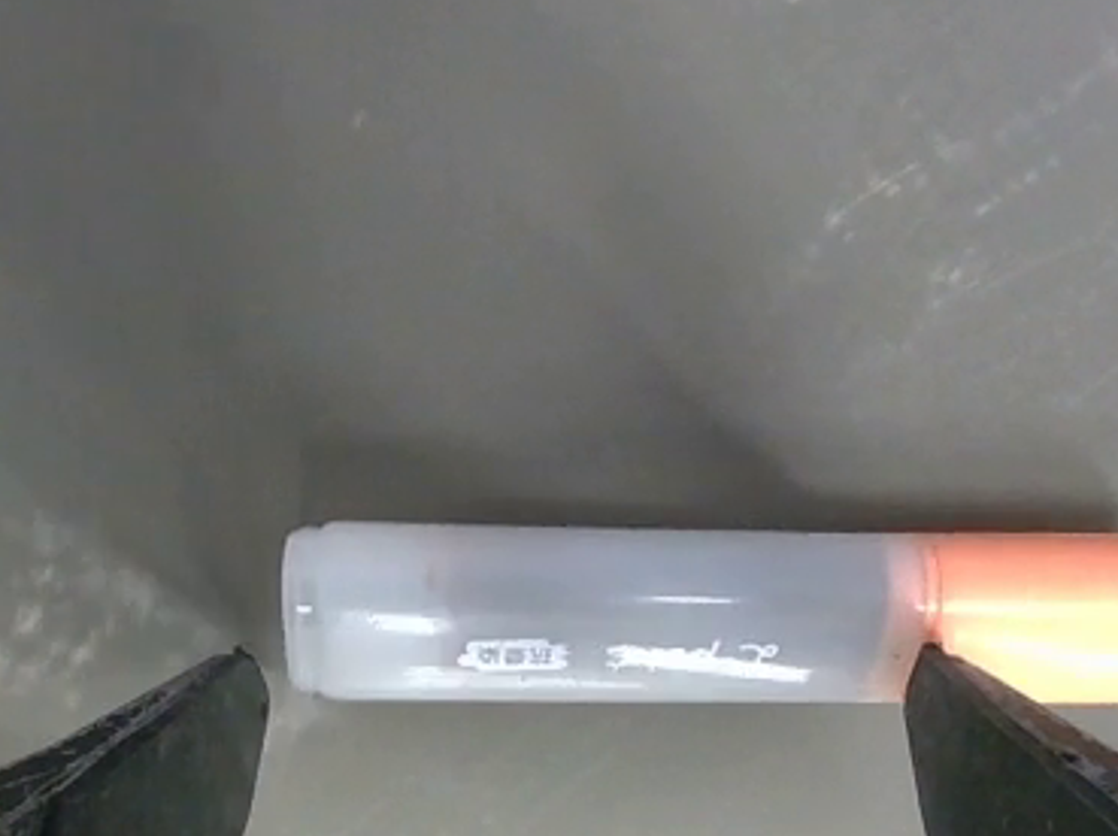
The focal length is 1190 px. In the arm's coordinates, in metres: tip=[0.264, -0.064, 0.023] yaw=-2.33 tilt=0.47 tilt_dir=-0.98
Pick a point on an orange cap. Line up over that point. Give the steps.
Orange cap: pixel (1077, 616)
Where the gripper would land: (585, 680)
Gap right in the image ≈ 0.063 m
Gap up in the image ≈ 0.006 m
Image right, in the arm's axes = (cos(yaw), sin(yaw)) = (cos(-2.33), sin(-2.33)) = (-0.688, -0.725)
Image up, in the arm's axes = (-sin(yaw), cos(yaw)) = (0.725, -0.688)
Move = gap right * image right + gap up * image up = 0.063 * (-0.688, -0.725) + 0.006 * (0.725, -0.688) = (-0.039, -0.050) m
New position = tip + move = (0.264, -0.064) + (-0.039, -0.050) = (0.225, -0.114) m
Distance to move = sqrt((-0.039)^2 + (-0.050)^2) = 0.063 m
Lined up before the move (within 0.02 m)? 0.063 >= 0.02, so no
